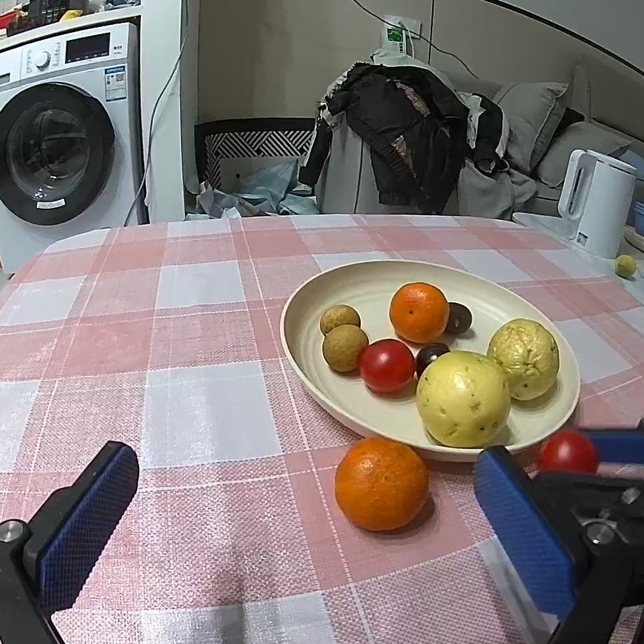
The width across the red tomato @ x=387, y=362 works out to three centimetres.
The estimated depth of the white kettle from the camera is sixty-eight centimetres.
Comparing the plate @ x=365, y=285 with the washing machine, the object at greater depth is the washing machine.
Measured from the camera, the red tomato @ x=387, y=362 is twenty-two centimetres away.
